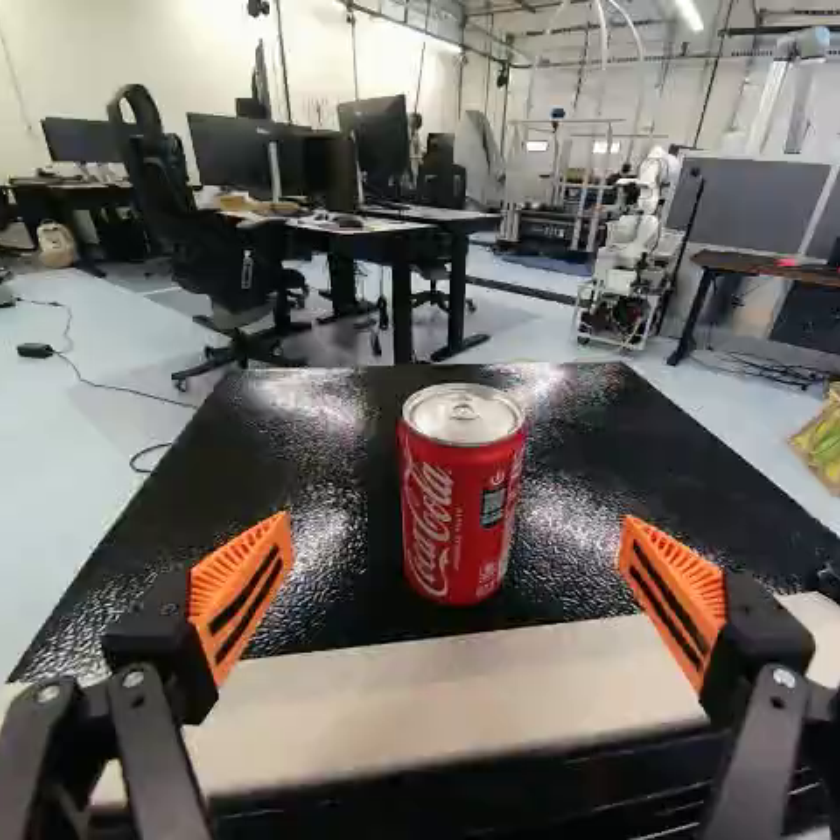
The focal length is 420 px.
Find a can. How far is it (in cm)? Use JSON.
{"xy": [461, 508], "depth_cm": 18.5}
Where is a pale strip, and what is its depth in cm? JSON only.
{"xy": [403, 709], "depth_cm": 18.1}
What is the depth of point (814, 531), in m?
0.280
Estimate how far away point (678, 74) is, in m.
5.722
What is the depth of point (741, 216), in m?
2.717
